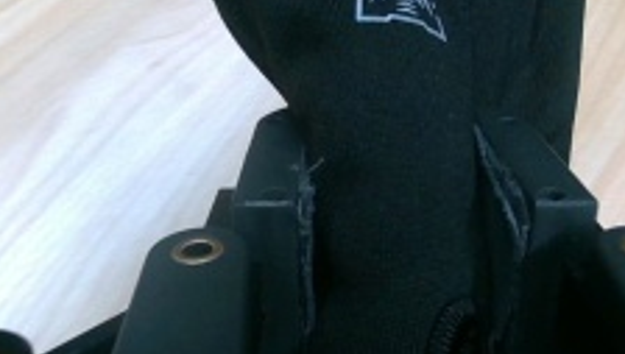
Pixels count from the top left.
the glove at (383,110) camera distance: 9.3 cm
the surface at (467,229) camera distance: 9.1 cm
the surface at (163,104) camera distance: 25.8 cm
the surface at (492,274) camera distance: 9.2 cm
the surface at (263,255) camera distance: 8.4 cm
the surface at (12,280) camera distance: 22.3 cm
